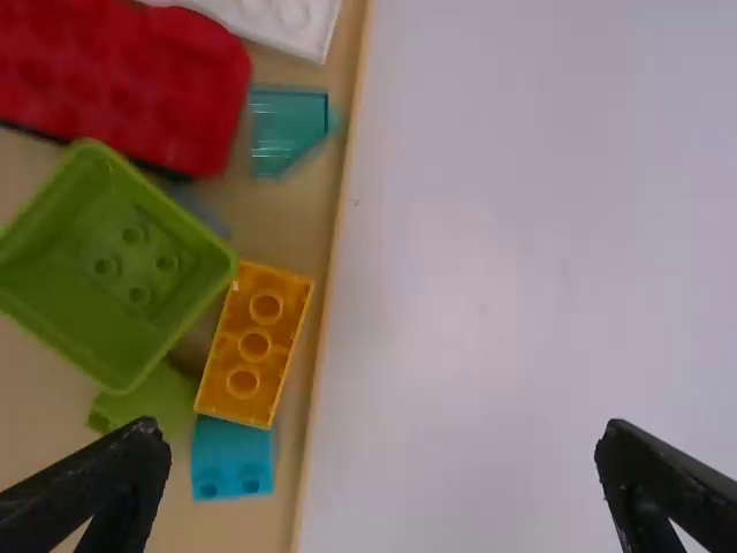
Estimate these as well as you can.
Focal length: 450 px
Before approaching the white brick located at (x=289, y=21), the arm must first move 36 mm to the left and 87 mm up.
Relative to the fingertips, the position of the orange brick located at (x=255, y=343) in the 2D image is higher.
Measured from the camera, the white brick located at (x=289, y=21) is 180 mm away.
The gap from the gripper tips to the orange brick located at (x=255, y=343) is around 102 mm.
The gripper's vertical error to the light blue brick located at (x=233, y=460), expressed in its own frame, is 73 mm down.
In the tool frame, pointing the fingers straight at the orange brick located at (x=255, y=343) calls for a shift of 51 mm to the left and 31 mm down.
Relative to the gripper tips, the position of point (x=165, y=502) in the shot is lower.
